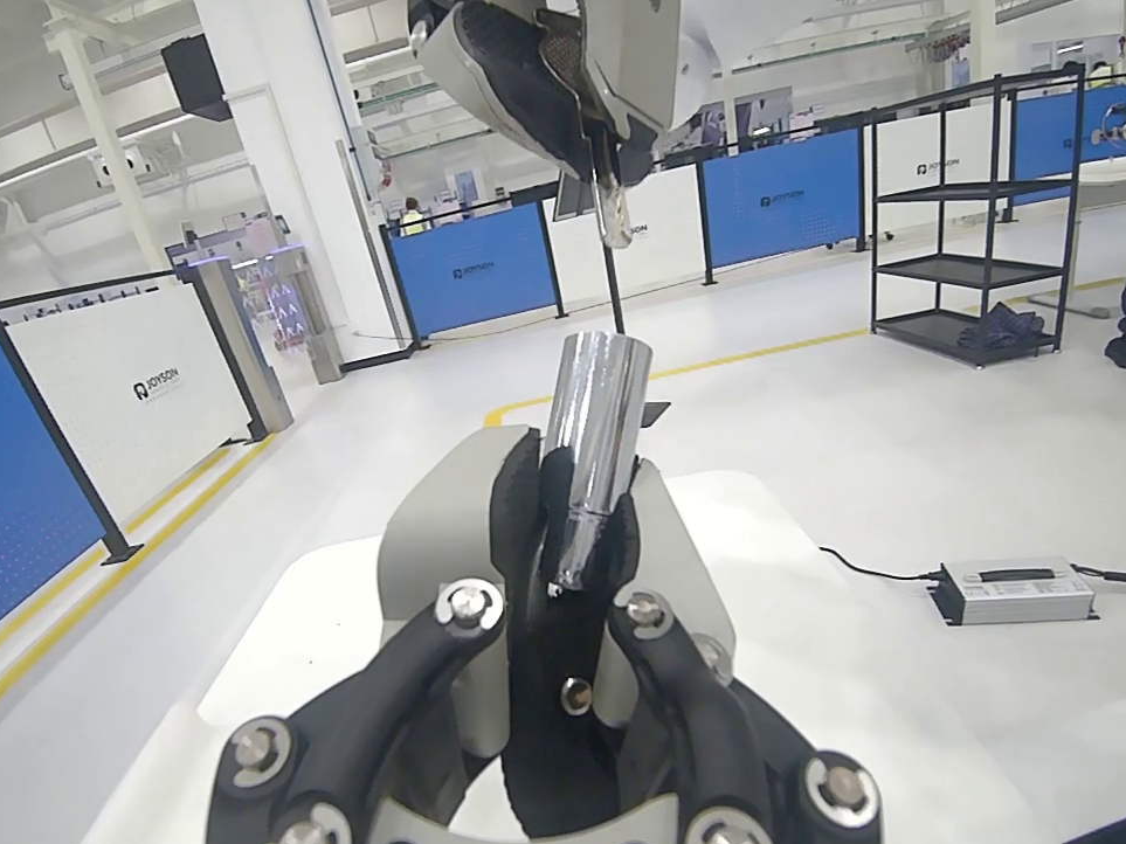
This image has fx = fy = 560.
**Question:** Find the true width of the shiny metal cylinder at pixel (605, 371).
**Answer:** 18 mm

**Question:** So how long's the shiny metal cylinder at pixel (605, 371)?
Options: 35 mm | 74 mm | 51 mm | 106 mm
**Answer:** 51 mm

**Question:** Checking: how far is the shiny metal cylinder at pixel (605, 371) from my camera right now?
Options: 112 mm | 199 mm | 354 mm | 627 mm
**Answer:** 112 mm

